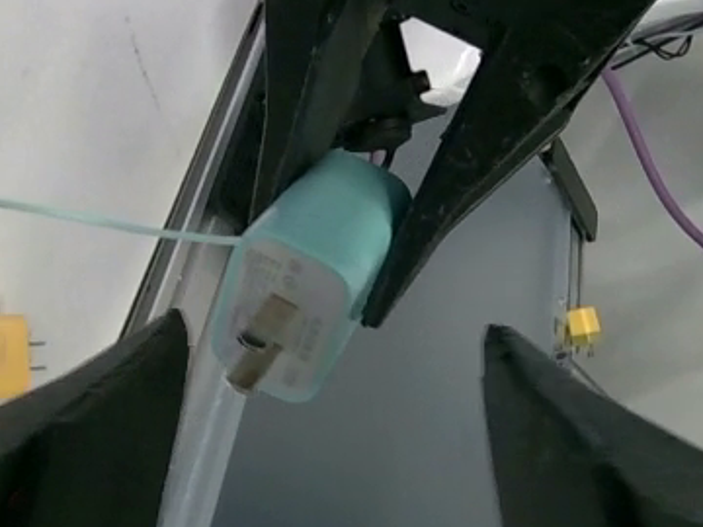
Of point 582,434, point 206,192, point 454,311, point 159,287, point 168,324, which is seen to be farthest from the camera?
point 454,311

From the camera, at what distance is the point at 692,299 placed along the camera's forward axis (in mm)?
1330

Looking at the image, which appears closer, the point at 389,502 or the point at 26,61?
the point at 26,61

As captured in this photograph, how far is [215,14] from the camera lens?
1.895 ft

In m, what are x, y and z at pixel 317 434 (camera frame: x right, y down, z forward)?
(-0.025, 0.125, 0.562)

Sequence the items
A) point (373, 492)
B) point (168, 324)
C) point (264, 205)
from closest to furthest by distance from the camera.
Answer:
point (168, 324) < point (264, 205) < point (373, 492)

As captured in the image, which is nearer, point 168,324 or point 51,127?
point 168,324

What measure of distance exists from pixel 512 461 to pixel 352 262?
0.173 ft

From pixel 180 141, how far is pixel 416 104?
0.16 m

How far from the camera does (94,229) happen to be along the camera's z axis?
0.46 metres

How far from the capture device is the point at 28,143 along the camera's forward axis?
0.43 m

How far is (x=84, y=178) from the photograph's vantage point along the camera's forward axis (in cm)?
45.8

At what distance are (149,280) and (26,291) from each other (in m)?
0.08

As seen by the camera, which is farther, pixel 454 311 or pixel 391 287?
pixel 454 311

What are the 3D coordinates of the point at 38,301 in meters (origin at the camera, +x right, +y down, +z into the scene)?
(-0.171, 0.021, 0.419)

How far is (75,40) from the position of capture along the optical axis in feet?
1.55

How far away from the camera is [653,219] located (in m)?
1.18

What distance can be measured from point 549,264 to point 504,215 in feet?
0.37

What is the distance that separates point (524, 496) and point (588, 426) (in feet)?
0.08

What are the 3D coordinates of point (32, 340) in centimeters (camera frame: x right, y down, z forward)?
(-17.1, 4.1, 41.1)

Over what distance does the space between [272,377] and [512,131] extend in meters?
0.07

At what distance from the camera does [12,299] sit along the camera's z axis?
0.41m

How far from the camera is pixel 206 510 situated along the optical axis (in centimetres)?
47.1
